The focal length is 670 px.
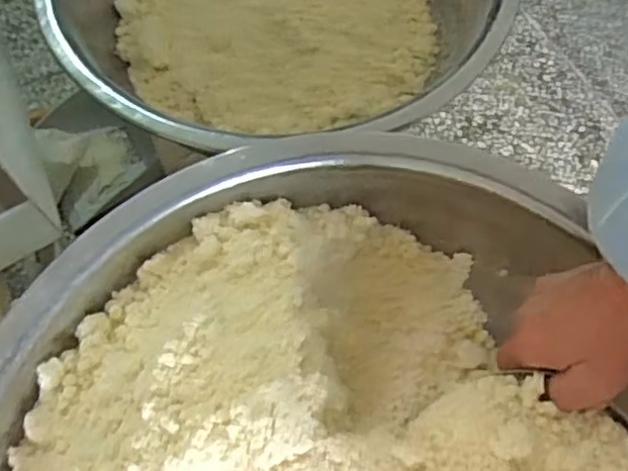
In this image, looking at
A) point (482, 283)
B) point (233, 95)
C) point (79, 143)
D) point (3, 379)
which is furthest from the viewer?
point (79, 143)

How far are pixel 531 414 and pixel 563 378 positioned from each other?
3.2 cm

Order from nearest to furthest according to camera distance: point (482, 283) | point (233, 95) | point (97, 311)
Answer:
point (97, 311), point (482, 283), point (233, 95)

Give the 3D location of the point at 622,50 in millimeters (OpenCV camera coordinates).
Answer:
(721, -434, 1521)

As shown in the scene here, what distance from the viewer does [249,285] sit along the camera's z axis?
0.496 metres

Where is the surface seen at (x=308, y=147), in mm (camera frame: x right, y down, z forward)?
(-4, -74, 556)

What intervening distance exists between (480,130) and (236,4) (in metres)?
0.799

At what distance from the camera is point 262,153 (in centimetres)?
53.9

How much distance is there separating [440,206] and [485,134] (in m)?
0.933

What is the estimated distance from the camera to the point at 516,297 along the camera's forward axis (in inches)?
24.47

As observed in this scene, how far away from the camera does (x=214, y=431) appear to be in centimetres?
40.9

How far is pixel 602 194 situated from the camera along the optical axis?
1.350 ft

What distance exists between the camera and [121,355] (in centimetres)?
50.1

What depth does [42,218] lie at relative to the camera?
23.72 inches

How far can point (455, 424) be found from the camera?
0.427 m

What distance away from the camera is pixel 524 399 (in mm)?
439

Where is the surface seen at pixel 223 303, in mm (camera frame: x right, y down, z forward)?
(-62, 45, 473)

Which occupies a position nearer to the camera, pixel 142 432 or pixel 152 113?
pixel 142 432

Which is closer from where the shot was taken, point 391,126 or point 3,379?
point 3,379

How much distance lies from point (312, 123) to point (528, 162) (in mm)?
789

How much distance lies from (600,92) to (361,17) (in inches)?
34.22

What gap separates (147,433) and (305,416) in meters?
0.097

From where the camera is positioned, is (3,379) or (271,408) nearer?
(271,408)
